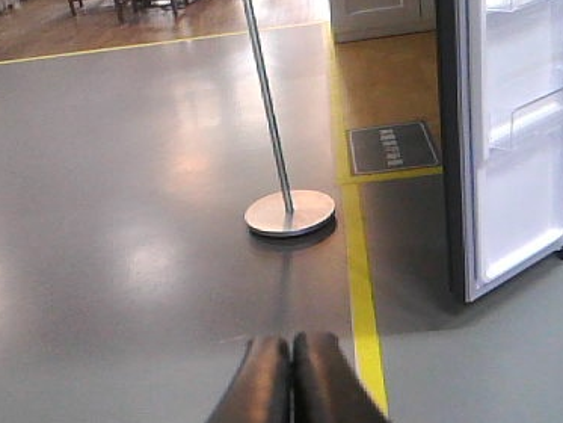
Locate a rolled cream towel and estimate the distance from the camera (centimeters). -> This photo doesn't show any rolled cream towel.
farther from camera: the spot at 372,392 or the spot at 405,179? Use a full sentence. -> Checking the spot at 372,392 against the spot at 405,179, the farther from the camera turns out to be the spot at 405,179.
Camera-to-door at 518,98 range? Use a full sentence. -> As far as I can tell, the door at 518,98 is 150 cm from the camera.
